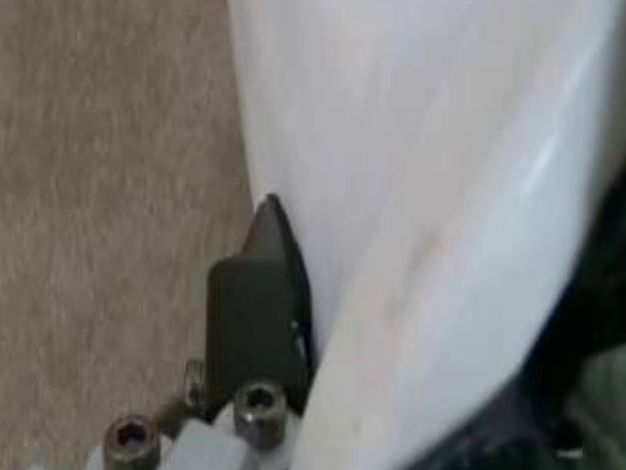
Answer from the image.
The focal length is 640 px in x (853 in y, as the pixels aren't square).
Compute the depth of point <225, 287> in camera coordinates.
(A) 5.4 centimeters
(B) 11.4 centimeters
B

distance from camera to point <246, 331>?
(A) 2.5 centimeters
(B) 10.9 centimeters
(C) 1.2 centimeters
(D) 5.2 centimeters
B

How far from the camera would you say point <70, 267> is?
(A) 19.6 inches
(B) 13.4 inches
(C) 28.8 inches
B

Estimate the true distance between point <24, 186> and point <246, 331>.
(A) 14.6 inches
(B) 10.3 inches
B

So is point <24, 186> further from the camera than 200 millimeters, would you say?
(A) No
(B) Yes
B

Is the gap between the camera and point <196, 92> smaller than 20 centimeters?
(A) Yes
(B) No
B

